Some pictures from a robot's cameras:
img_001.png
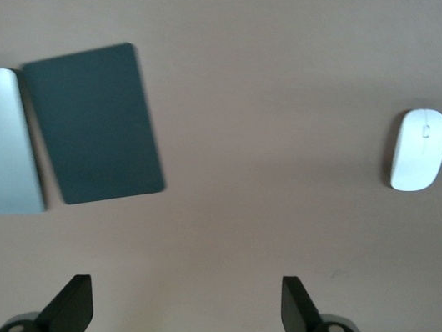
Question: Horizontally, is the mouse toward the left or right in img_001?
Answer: right

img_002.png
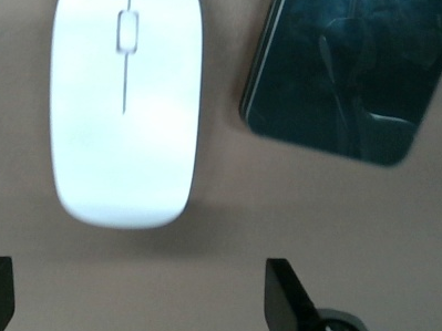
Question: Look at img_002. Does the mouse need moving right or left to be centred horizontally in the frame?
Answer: right

